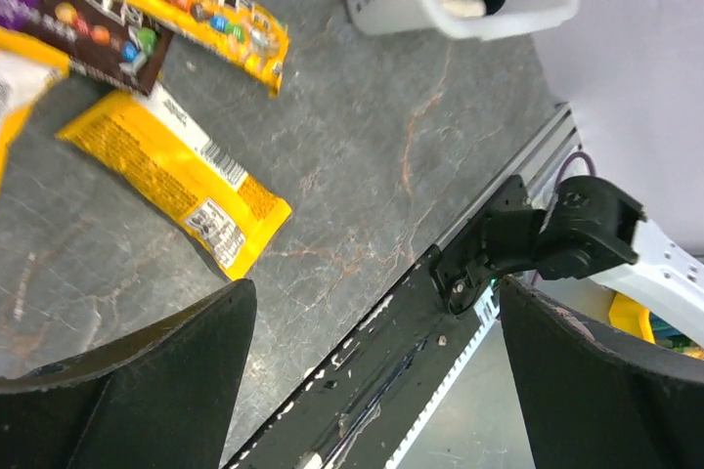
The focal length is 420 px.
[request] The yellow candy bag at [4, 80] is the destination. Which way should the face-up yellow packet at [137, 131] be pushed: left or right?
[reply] left
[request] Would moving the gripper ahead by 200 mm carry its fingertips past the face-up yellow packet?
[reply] Yep
